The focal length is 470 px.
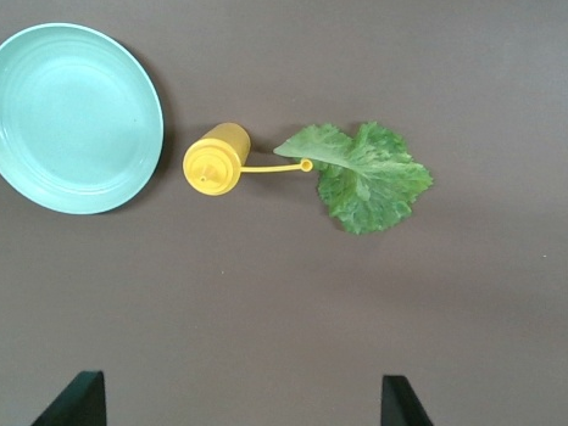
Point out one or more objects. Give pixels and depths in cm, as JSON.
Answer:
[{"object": "leaf", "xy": [371, 177], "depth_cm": 51.1}]

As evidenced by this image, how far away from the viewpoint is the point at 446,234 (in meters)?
0.547

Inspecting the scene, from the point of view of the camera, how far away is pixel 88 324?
588 mm

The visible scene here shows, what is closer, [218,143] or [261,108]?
[218,143]

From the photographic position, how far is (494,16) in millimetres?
480

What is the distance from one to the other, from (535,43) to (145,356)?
577mm

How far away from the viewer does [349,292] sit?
57.0 cm

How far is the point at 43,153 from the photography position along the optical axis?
520 millimetres

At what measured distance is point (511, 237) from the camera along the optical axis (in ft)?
1.795

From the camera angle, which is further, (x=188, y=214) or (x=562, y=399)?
(x=562, y=399)

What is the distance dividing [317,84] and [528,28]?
0.729 feet

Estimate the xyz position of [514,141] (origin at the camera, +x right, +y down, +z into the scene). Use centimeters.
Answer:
(25.2, -7.8, 51.5)

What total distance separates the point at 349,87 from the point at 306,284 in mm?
233

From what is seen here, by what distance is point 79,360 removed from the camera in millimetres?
604

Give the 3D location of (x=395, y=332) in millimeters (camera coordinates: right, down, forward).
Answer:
(138, 149, 585)

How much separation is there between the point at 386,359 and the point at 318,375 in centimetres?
8.9

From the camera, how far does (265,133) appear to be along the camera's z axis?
1.698ft

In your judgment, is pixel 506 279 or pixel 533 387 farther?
pixel 533 387
